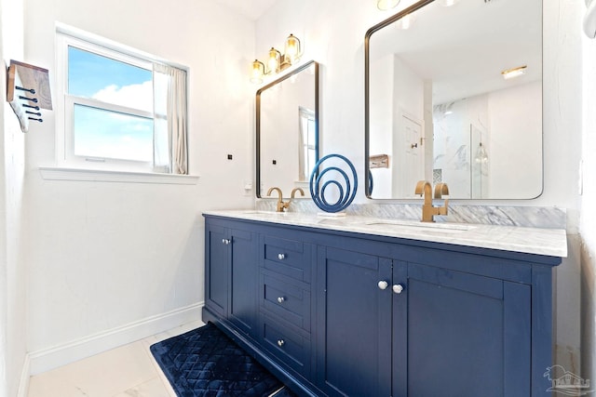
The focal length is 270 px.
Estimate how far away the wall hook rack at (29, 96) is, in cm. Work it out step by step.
Endpoints: (25, 62), (24, 132)
Physical size ≈ 28.7 cm
Apparent size = √((25 − 24)² + (132 − 62)²) = 70 px
Distance from the camera = focal length × physical size ÷ apparent size = 270 × 28.7 ÷ 70 = 110.7 cm
